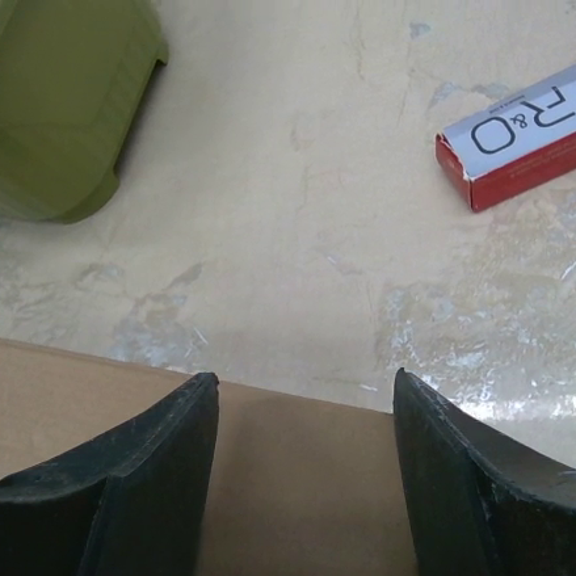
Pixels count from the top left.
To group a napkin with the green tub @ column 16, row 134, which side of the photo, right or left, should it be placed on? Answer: left
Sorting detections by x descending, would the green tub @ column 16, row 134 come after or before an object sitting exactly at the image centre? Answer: after
